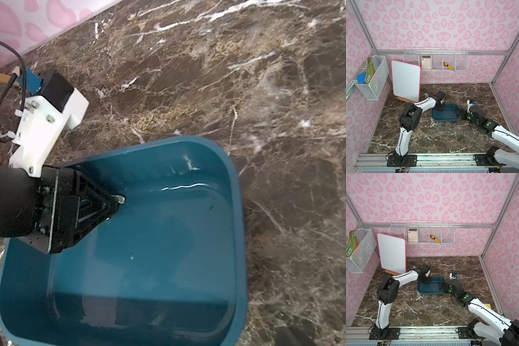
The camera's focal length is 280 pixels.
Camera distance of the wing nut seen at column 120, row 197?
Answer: 31.2 cm
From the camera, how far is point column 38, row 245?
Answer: 22.4 cm
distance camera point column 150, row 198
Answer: 30.7 cm
